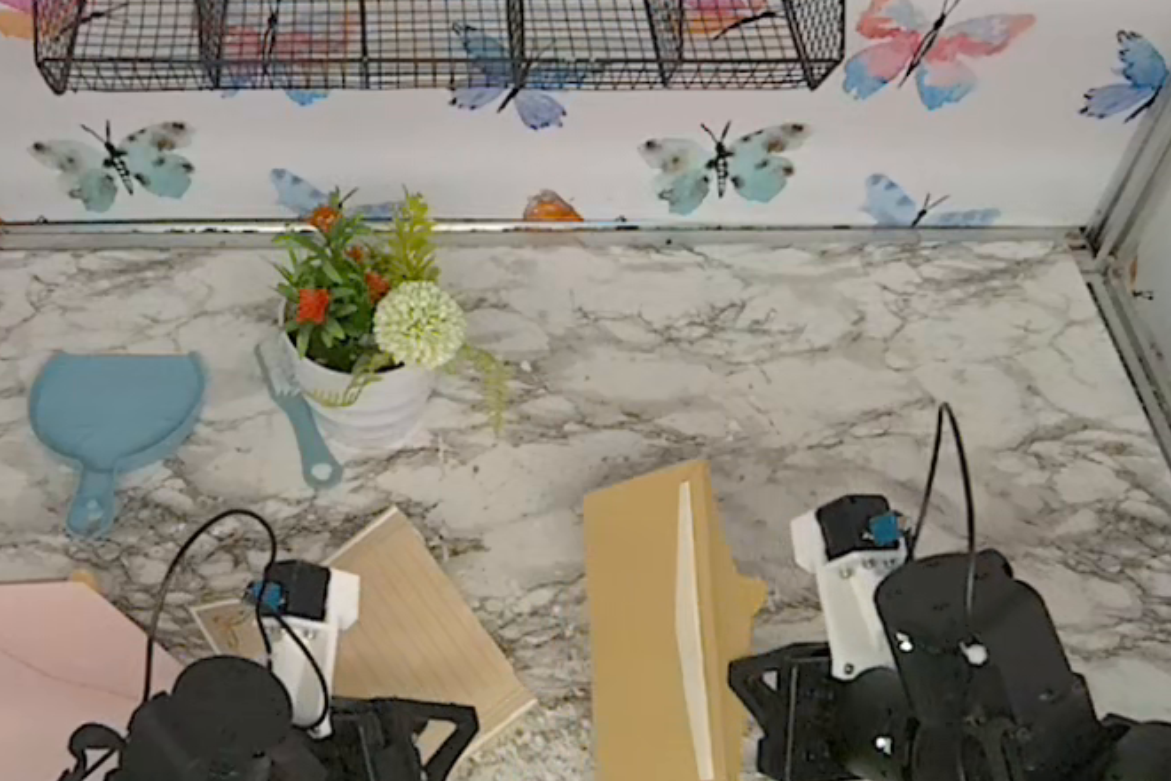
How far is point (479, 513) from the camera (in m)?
1.052
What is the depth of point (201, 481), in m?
1.073
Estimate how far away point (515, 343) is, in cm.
116.7
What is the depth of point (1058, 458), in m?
1.082
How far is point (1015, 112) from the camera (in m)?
1.173
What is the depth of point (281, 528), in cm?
104.5
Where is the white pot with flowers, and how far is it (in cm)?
(366, 320), 96.9 cm
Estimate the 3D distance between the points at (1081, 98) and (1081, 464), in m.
0.326
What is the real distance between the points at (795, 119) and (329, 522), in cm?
55.5
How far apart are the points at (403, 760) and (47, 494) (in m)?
0.470
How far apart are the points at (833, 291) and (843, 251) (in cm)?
5.2
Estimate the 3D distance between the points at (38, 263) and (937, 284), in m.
0.818
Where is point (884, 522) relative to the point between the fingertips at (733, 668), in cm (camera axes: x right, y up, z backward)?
5.6, 9.6, 9.2
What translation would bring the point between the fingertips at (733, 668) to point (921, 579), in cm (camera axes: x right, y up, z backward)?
4.4, 7.9, 17.2
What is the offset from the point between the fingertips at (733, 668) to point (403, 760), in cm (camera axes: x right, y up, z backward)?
-19.3, -3.1, 7.9
